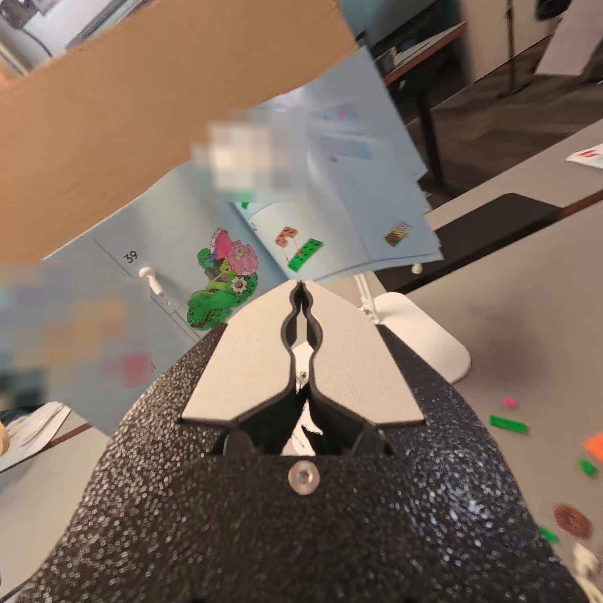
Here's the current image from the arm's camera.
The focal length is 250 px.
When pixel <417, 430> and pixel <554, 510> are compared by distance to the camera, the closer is pixel <417, 430>.
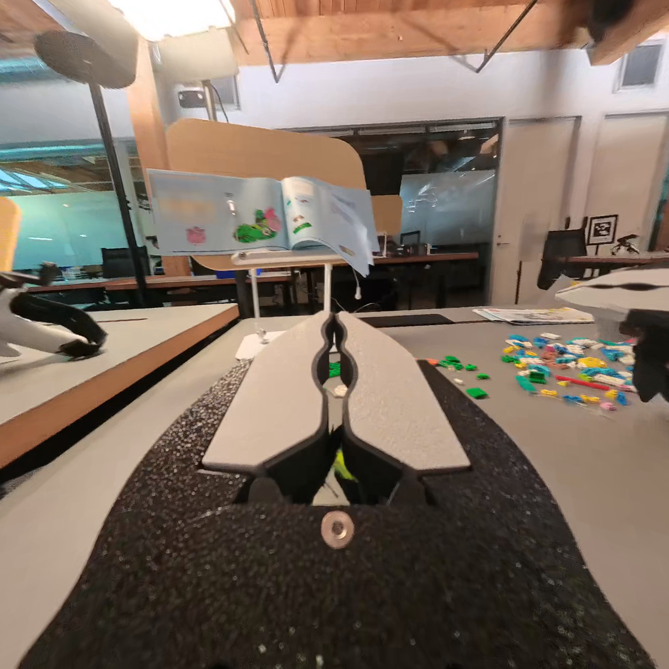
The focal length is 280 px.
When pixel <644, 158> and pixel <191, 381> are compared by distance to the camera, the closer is pixel <191, 381>.
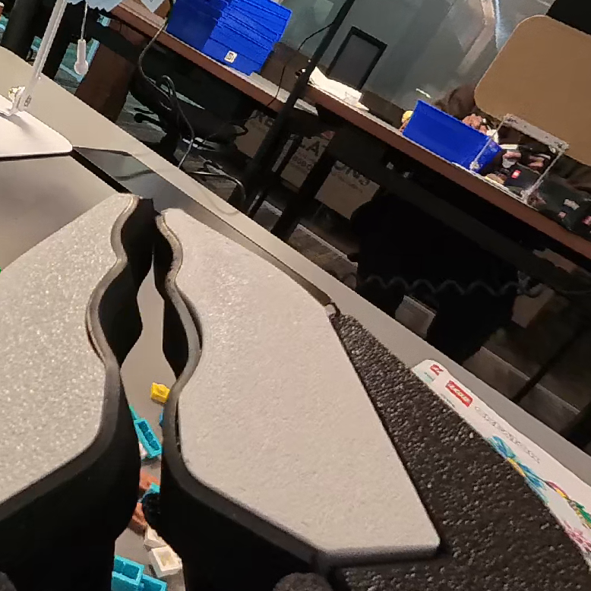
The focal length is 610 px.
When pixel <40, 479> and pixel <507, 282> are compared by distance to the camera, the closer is pixel <40, 479>.
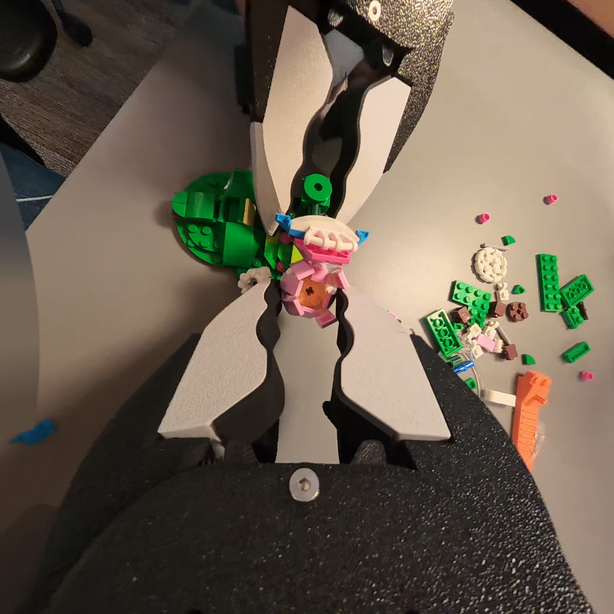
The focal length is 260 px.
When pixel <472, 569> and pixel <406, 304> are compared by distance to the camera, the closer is pixel <472, 569>.
